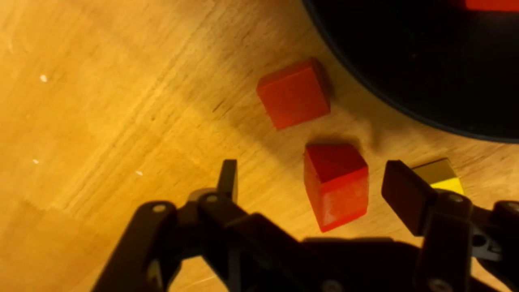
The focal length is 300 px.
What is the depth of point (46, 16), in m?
0.17
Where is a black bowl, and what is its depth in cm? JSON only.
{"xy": [405, 77], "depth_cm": 11.3}
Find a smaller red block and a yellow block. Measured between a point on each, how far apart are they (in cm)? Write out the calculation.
Smaller red block: pixel (293, 99), depth ~ 15.8 cm
Yellow block: pixel (437, 172), depth ~ 17.8 cm
Difference in the image plane ~ 9.7 cm
Depth difference = 17.8 - 15.8 = 2.0 cm
Distance = sqrt(difference in the image plane**2 + depth difference**2) = sqrt(9.7**2 + 2.0**2) = 9.9 cm
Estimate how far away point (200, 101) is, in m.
0.19
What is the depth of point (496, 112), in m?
0.11
